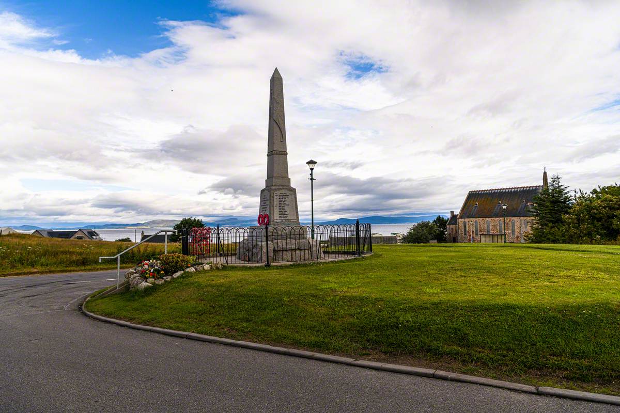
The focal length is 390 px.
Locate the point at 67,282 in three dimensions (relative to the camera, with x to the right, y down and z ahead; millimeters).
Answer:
(-10950, 3440, 17688)

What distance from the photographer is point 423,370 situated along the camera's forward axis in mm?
5707

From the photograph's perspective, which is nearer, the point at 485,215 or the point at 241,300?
the point at 241,300

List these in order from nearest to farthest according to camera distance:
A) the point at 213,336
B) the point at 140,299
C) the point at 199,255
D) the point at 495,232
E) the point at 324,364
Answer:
the point at 324,364, the point at 213,336, the point at 140,299, the point at 199,255, the point at 495,232

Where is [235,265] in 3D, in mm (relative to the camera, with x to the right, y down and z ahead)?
(-2891, 2287, 15281)

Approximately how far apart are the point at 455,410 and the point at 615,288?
5999mm

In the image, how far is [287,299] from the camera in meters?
9.21

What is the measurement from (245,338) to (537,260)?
10679 millimetres

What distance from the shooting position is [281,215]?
1792 cm

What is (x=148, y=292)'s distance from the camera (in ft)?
39.3

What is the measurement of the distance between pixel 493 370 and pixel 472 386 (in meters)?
0.61

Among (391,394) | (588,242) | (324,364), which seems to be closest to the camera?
(391,394)

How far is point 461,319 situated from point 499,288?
241 centimetres

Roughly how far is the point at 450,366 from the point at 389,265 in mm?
8007

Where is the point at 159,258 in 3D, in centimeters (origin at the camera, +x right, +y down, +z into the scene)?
(-534, 187, 1394)

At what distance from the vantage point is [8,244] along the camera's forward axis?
2872 cm

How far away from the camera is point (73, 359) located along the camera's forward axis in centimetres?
675

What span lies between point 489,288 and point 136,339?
25.4ft

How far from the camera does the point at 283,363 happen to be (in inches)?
247

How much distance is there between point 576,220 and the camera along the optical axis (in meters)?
35.7

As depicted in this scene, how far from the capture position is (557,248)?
20.8 m

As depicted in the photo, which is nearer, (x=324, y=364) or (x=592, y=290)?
(x=324, y=364)

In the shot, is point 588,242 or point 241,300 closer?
point 241,300
